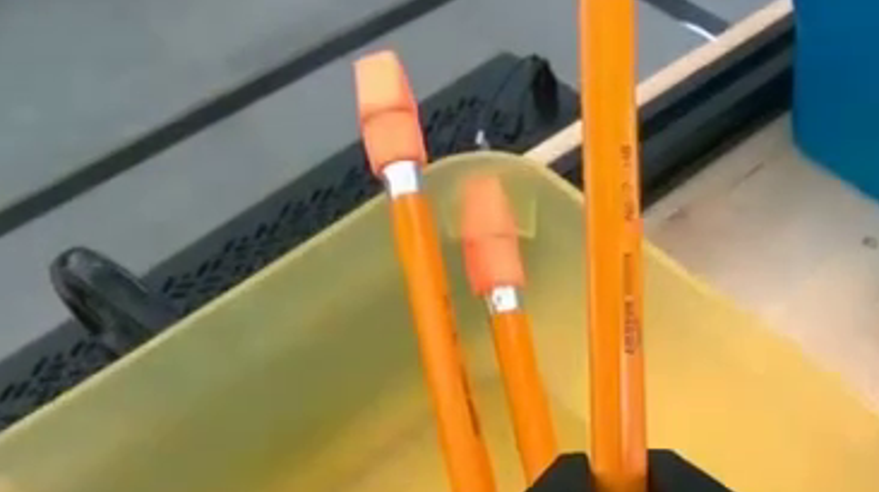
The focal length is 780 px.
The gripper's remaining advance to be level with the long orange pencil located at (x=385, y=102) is 5 centimetres.
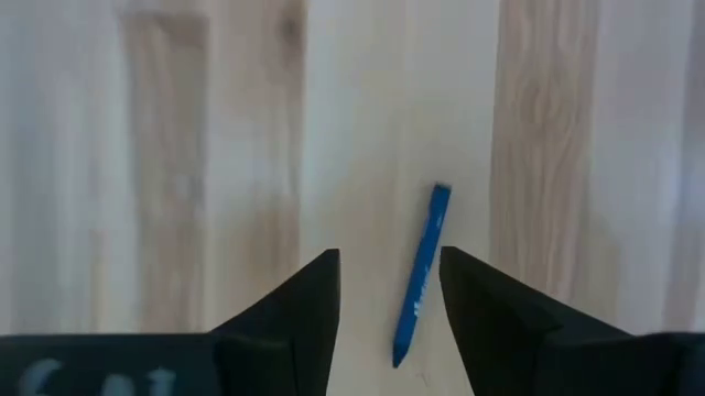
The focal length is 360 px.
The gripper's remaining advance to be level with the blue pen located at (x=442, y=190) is 6 centimetres.
